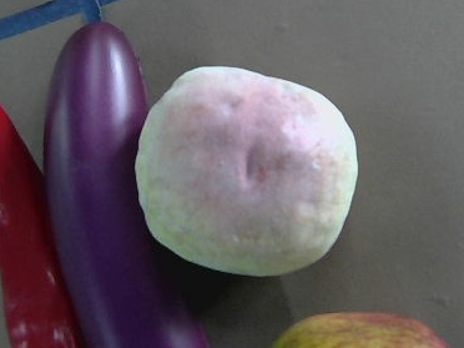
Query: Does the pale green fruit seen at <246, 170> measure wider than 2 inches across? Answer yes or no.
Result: Yes.
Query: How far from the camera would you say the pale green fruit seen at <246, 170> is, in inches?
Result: 7.1 inches.
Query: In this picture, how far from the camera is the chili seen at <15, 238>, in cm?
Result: 23.1 centimetres.
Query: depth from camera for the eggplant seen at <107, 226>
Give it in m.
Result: 0.213 metres.
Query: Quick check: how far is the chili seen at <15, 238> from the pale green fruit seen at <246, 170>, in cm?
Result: 11.1 centimetres.
